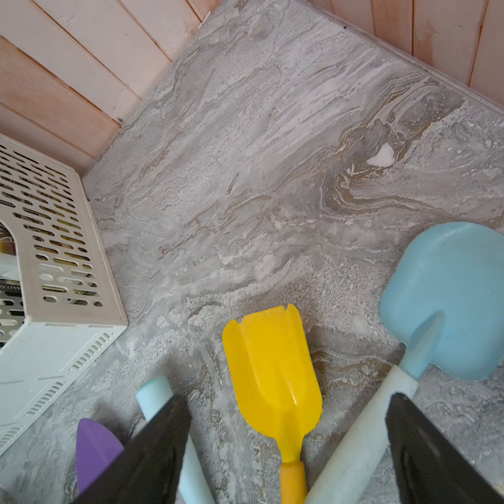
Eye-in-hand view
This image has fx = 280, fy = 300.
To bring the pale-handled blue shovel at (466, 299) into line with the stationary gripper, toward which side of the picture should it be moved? left
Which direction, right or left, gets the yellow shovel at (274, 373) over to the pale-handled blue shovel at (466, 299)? right
